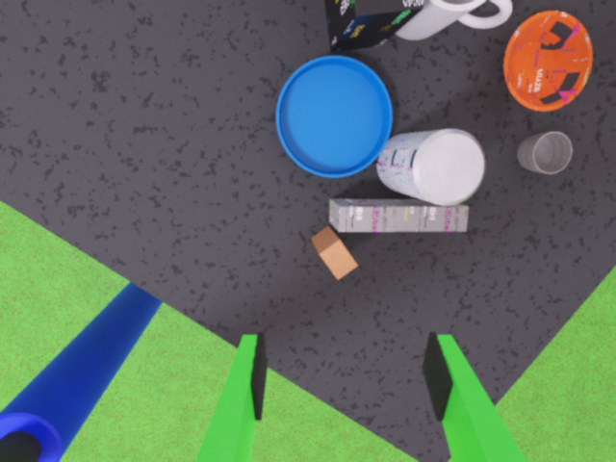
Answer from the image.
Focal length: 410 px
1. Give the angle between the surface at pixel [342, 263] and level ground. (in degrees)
0 deg
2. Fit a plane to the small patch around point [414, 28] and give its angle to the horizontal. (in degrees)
89 deg
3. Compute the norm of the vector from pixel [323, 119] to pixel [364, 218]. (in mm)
120 mm
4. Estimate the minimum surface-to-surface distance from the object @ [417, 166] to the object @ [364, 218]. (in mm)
9 mm
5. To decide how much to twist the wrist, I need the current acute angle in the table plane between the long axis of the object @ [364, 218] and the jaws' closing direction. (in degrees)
1 deg
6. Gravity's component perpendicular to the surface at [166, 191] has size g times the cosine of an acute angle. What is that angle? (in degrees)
0 deg
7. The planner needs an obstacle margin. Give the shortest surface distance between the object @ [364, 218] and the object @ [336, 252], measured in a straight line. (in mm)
5 mm
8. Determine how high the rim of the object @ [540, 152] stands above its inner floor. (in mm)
25 mm
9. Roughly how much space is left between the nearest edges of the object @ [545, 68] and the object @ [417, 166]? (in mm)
93 mm
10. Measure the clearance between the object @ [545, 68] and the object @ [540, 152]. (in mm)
23 mm
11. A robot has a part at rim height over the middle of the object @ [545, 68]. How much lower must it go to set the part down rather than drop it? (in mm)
26 mm
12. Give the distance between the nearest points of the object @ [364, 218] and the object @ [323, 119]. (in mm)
26 mm
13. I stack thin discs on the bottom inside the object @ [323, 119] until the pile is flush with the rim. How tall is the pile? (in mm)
18 mm
